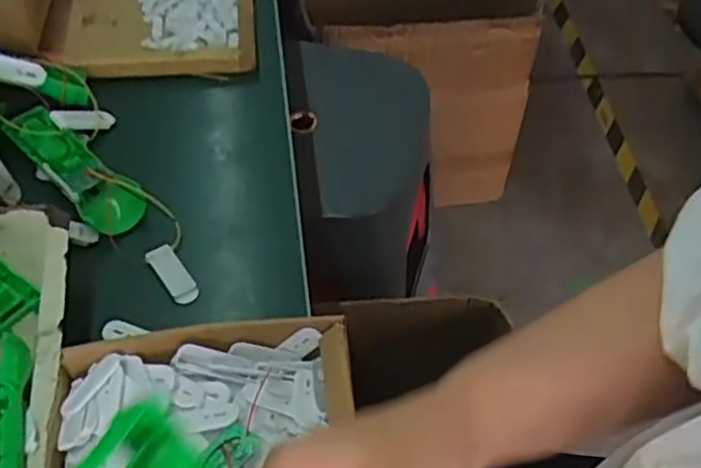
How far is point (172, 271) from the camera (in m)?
0.577
